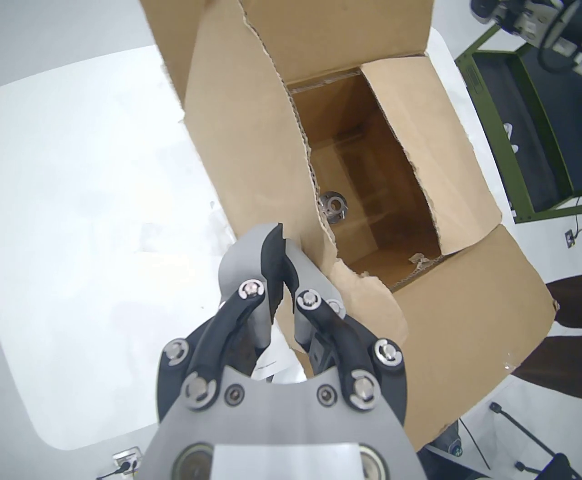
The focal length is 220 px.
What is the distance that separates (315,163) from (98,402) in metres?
0.510

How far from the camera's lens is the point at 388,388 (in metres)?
0.062

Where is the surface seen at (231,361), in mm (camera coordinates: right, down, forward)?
(-18, 41, 74)

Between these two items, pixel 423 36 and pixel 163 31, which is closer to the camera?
pixel 163 31

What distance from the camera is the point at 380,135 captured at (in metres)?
0.370

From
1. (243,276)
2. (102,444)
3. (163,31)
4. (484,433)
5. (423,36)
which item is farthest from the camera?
(484,433)

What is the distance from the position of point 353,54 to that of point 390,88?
0.185ft

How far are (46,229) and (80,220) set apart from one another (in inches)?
2.01

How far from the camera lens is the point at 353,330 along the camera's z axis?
7.7cm

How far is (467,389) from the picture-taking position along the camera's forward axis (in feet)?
0.606

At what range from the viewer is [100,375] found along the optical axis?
0.297 metres

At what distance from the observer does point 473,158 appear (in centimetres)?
24.6

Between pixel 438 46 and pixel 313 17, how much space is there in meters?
0.519

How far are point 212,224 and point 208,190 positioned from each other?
57mm

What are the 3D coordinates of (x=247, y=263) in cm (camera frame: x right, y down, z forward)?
(-1.6, 1.0, 9.8)

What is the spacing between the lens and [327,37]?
0.657 feet

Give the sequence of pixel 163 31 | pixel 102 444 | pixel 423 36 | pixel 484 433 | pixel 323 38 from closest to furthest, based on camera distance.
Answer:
pixel 163 31 < pixel 323 38 < pixel 423 36 < pixel 102 444 < pixel 484 433

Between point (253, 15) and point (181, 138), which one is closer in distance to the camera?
point (253, 15)

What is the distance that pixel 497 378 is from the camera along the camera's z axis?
0.187 metres

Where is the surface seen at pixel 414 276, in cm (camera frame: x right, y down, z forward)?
(14.2, 3.7, 23.1)

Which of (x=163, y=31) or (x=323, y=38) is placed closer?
(x=163, y=31)

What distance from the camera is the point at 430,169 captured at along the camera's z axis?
0.230 meters

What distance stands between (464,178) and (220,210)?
0.328 meters
